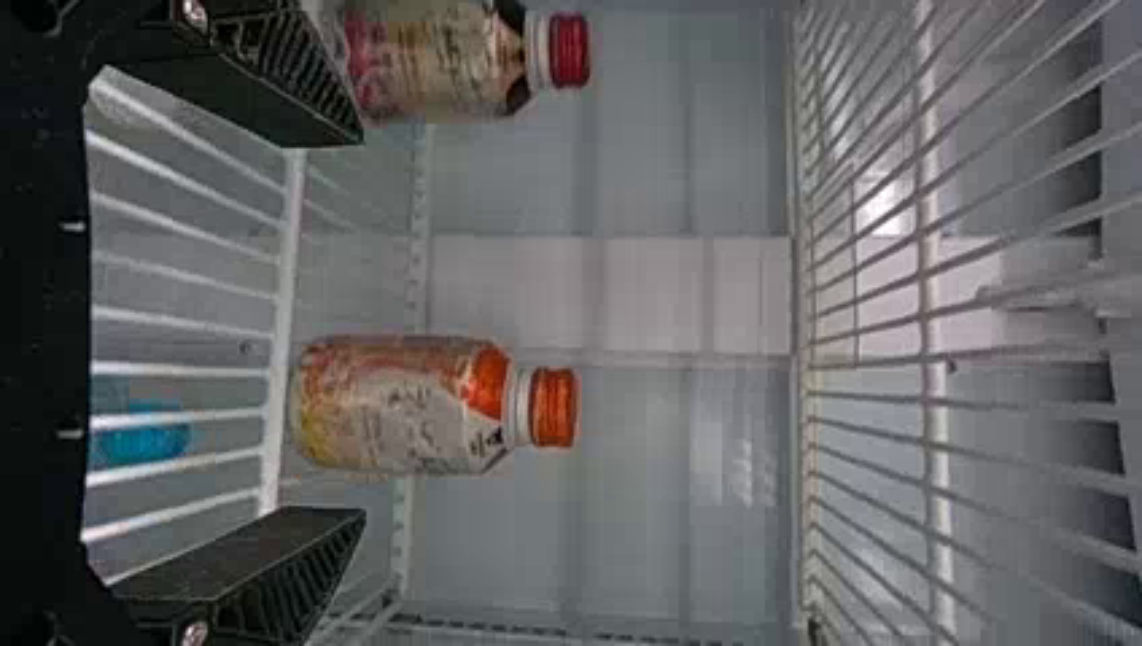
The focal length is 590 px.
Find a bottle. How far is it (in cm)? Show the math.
Position in the image: (410, 405)
Endpoints: (289, 406), (577, 406)
Apparent span = 577 - 289 = 288 px
Actual span ≈ 12.9 cm
Distance = focal length × actual span / apparent span = 590 × 12.9 / 288 = 26.4 cm
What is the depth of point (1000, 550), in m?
0.38
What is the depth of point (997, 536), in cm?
38.4
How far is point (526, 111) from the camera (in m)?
0.45
